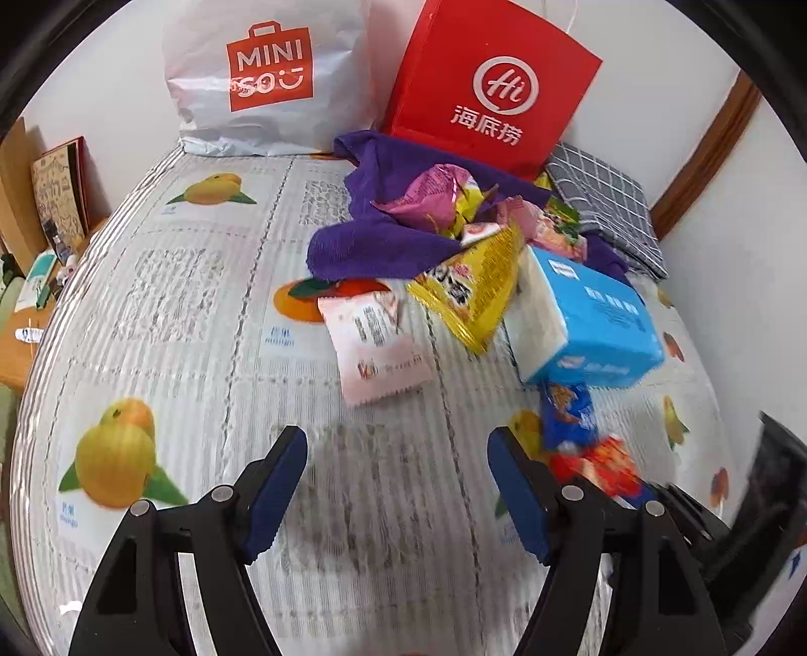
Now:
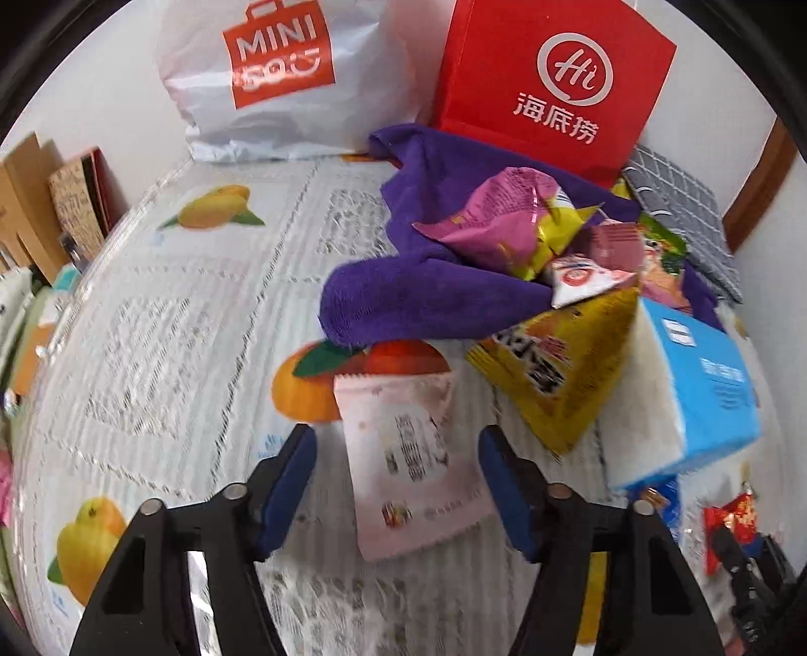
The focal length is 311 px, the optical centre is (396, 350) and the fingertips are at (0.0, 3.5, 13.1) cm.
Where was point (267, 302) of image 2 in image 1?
[265, 253]
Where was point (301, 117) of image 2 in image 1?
[281, 122]
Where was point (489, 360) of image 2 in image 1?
[421, 289]
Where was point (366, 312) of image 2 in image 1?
[338, 258]
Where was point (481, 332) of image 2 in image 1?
[415, 271]
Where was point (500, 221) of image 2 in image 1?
[428, 199]
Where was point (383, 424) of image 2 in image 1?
[355, 315]
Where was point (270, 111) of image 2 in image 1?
[258, 115]
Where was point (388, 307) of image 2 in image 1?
[352, 255]
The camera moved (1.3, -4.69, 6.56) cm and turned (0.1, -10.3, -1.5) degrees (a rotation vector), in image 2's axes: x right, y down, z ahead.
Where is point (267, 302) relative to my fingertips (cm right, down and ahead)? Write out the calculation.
Same point in image 1: (265, 253)
Lens distortion: too large to triangulate
Depth ≈ 15.1 cm
Right of the camera ≈ -6.8 cm
Down from the camera ≈ -2.5 cm
From the fingertips = (right, down, depth) - fingertips = (-6.8, -2.5, 15.1) - (0.0, 3.5, 13.1) = (-6.8, -6.0, 2.0) cm
Between the fingers? no
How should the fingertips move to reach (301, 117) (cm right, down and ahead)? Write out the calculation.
Same point in image 1: (281, 122)
Lens distortion: too large to triangulate
Depth ≈ 20.2 cm
Right of the camera ≈ -8.2 cm
Down from the camera ≈ -20.0 cm
From the fingertips = (right, down, depth) - fingertips = (-8.2, -20.0, 20.2) - (0.0, 3.5, 13.1) = (-8.2, -23.5, 7.1) cm
Between the fingers? no
